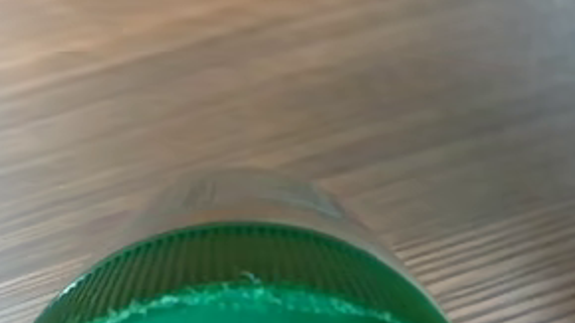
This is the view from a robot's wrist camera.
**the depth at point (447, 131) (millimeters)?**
The distance between the lens and point (447, 131) is 316 millimeters.

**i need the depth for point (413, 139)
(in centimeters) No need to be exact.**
The distance from the camera to point (413, 139) is 31 centimeters.

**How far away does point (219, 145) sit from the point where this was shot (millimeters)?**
Point (219, 145) lies at roughly 293 millimeters from the camera.

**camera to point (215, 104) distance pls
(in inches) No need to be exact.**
Looking through the camera, point (215, 104) is about 11 inches away.

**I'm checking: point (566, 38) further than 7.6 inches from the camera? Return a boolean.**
true

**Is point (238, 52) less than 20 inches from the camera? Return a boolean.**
true

